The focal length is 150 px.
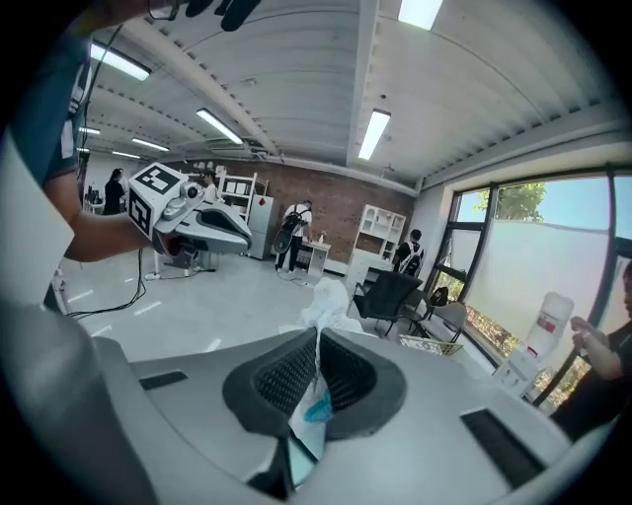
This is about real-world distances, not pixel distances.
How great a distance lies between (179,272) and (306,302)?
2.358 metres

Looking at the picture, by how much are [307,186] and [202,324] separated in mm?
3828

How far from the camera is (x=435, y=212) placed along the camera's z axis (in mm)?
2646

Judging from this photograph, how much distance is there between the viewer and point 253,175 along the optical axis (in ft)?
13.171

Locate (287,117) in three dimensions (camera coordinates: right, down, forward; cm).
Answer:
(-56.5, -255.1, 218.3)

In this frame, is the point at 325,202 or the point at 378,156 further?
the point at 325,202

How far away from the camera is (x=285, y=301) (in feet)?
7.627

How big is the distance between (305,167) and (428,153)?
287.0 cm

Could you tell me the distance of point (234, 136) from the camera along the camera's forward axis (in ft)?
7.890

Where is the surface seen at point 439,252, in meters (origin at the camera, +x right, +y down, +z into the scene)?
(2.576, -0.048, 2.650)

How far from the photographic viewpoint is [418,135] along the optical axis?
1760 mm

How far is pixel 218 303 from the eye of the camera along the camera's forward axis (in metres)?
1.786

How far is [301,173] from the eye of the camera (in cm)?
386.6

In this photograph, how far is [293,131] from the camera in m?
2.654

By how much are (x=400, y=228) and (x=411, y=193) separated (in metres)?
0.958

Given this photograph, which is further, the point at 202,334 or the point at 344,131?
the point at 344,131

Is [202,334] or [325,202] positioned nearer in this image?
[202,334]
